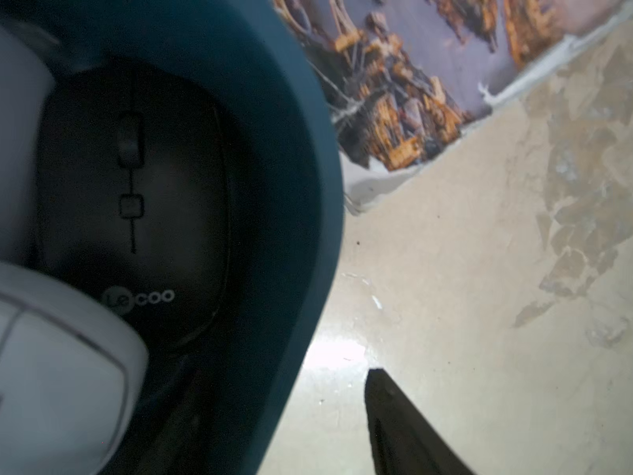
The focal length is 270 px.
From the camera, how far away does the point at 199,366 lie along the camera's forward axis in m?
0.090

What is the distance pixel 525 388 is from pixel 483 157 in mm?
167

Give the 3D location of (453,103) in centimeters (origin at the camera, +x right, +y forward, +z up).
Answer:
(5.7, 11.7, 5.3)

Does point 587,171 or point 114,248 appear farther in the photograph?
point 587,171

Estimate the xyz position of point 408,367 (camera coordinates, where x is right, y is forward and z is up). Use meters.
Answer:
(0.053, 0.167, -0.072)

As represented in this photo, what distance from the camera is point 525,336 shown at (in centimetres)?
19.8

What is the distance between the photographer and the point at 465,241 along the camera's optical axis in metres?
0.160

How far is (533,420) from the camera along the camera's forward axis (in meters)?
0.226

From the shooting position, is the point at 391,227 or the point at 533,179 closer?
the point at 391,227

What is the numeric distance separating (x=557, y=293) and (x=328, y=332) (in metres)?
0.167

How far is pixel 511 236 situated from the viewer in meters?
0.171

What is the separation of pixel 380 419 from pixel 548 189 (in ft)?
0.546

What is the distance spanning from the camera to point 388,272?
0.146m

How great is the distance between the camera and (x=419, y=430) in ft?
0.228

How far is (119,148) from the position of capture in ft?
0.239

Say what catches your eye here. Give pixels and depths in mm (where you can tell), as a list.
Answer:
- storage box [292, 206]
- black Lecoo mouse [136, 198]: 76 mm

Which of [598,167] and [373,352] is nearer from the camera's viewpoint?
[373,352]

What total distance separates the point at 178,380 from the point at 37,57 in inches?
4.11
